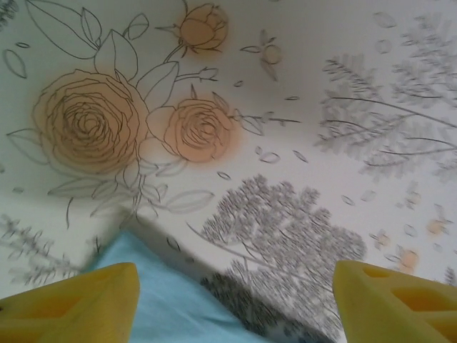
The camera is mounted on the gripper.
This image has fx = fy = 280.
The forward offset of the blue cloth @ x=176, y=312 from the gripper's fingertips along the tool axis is 1.7 cm.
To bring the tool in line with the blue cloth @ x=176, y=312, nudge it left.
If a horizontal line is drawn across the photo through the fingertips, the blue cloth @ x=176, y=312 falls below it.
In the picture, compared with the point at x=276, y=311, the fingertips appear higher.
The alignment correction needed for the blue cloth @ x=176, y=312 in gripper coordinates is 2.7 cm to the left and 4.2 cm down.
